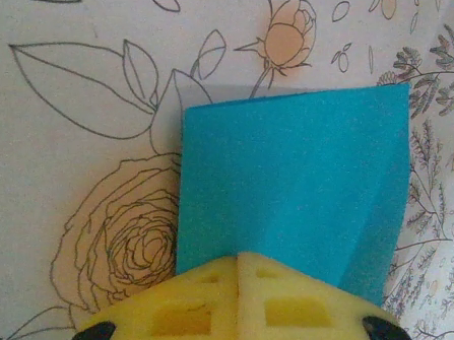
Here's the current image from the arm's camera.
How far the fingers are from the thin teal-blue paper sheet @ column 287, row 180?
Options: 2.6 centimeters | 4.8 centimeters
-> 2.6 centimeters
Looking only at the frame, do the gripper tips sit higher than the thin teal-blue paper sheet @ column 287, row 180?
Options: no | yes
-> no
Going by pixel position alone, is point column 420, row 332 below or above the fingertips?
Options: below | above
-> below
